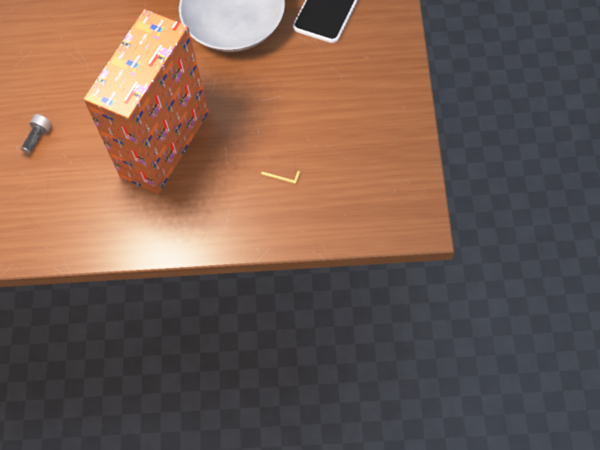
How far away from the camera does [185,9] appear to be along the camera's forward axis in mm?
1380

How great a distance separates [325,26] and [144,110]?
0.38 meters

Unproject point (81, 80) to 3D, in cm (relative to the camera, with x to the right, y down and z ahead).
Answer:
(-33.4, -22.1, 137.3)

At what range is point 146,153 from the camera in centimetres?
119.0

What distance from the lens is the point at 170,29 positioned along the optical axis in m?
1.15

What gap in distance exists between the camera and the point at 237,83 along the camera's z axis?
1.36 metres

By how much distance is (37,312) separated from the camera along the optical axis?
2199 mm

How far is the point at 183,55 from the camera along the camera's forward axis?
117.4 cm

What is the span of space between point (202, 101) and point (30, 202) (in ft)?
0.94

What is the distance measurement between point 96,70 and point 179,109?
223mm

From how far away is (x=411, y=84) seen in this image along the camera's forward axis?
134.9 cm

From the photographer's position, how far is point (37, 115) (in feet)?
4.31

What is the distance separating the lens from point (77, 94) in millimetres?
1363

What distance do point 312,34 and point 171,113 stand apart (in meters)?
0.29

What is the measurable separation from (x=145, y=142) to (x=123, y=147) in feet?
0.12

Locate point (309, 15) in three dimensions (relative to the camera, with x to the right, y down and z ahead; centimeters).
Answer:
(1.4, -32.3, 139.8)

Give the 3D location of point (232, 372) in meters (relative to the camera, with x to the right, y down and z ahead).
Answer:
(-0.159, 0.347, 2.120)
